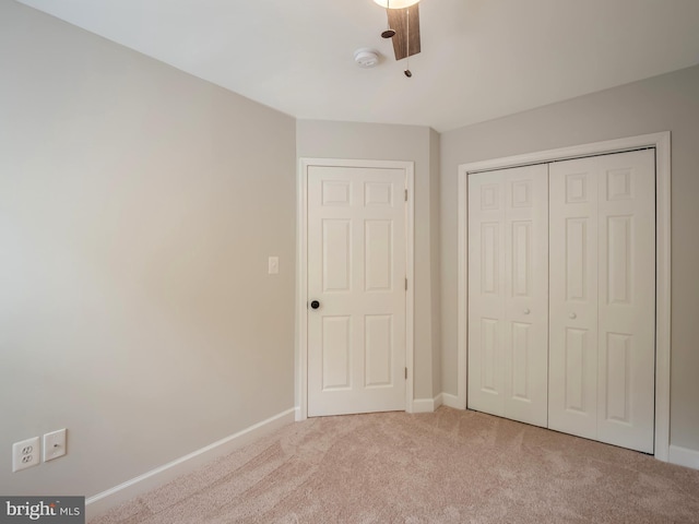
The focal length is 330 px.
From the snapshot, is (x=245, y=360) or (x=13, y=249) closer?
(x=13, y=249)

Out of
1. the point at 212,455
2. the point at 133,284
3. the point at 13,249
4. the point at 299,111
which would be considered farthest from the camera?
the point at 299,111

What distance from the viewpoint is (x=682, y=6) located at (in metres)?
1.48

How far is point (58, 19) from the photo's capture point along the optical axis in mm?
1549

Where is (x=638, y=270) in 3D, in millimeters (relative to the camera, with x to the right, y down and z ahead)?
(1914, 54, 2172)

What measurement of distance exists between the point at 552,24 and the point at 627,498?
2.47 m

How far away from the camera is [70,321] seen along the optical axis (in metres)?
1.59

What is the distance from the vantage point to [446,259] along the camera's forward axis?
2961 millimetres

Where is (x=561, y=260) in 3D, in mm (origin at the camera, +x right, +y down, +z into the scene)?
(1582, -12, 2441)

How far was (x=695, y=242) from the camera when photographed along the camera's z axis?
198 cm

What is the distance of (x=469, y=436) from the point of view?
240 cm

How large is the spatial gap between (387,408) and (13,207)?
2.70 m

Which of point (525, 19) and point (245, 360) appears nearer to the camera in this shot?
point (525, 19)

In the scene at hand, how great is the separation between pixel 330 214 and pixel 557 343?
201cm

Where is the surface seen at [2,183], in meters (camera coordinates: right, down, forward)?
(-1.49, -0.34, 1.41)

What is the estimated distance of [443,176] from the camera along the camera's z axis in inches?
117

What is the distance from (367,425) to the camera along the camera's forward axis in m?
2.56

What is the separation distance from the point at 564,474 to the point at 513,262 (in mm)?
1441

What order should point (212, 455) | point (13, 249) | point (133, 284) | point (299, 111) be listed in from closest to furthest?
point (13, 249) < point (133, 284) < point (212, 455) < point (299, 111)

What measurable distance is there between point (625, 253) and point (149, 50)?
3192mm

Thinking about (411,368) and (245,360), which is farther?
(411,368)

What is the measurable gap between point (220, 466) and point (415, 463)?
1.23 m

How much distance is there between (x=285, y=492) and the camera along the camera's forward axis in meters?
1.80
